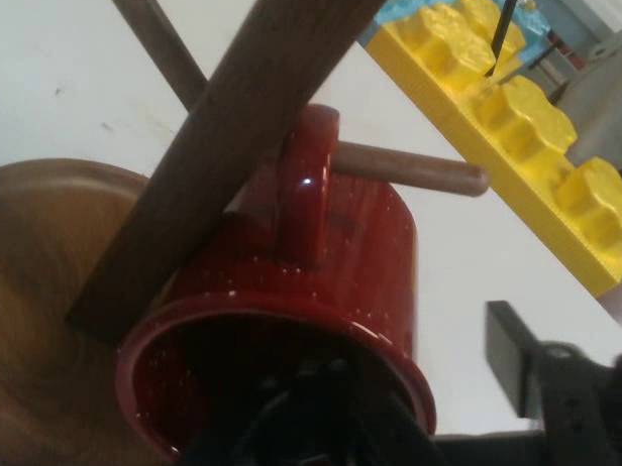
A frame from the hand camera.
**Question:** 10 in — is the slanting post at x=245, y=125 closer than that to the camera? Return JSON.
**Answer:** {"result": true}

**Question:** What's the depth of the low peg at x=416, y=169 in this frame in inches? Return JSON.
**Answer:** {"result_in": 6.6}

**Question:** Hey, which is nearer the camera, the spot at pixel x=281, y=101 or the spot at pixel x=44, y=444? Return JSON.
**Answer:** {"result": "spot at pixel x=281, y=101"}

